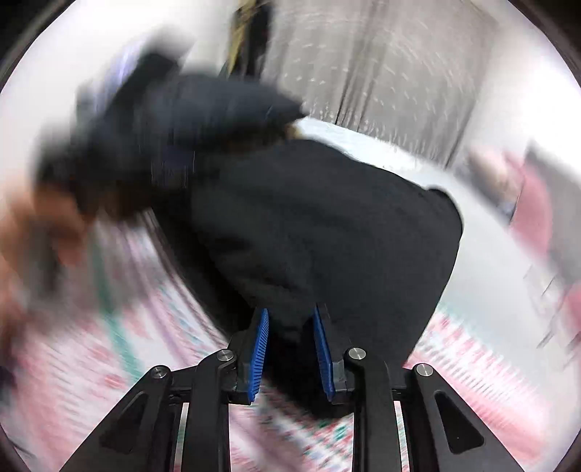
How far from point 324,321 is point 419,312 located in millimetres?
98

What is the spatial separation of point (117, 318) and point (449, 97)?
2.58m

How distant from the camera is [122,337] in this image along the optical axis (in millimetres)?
143

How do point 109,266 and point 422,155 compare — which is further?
point 422,155

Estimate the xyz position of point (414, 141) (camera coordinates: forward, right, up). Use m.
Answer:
(1.746, 1.202, 1.115)

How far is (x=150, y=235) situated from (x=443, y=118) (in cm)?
246.1

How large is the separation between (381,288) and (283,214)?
0.306 ft

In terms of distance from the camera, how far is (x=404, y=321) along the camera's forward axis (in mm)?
138

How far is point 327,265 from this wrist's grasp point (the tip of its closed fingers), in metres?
0.04

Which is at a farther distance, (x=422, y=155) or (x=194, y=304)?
(x=422, y=155)

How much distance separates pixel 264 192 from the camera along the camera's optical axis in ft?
0.61

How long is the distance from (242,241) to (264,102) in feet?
0.94

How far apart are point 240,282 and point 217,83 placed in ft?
1.03

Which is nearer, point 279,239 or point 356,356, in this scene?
point 356,356

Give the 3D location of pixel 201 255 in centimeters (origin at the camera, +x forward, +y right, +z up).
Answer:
(23.1, -10.0, 0.0)

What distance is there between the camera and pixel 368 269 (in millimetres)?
155

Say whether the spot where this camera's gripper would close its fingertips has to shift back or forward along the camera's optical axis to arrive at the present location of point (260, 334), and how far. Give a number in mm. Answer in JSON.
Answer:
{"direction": "back", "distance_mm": 39}

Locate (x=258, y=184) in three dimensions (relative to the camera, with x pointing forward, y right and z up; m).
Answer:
(0.191, -0.030, 0.063)

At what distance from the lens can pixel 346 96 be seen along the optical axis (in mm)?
1550

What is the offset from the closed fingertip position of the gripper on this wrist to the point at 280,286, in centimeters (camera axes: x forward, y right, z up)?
(1.7, -0.9, 1.6)

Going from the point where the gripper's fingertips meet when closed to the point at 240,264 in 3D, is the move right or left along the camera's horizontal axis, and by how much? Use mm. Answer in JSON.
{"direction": "left", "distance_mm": 38}

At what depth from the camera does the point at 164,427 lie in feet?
0.14

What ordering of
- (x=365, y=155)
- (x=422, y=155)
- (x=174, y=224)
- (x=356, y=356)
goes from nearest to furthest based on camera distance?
(x=356, y=356), (x=174, y=224), (x=365, y=155), (x=422, y=155)

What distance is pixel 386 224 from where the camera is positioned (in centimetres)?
18.4

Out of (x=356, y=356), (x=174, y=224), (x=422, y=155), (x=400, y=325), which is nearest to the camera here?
(x=356, y=356)

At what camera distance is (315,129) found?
78.2cm

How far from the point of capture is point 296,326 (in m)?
0.13
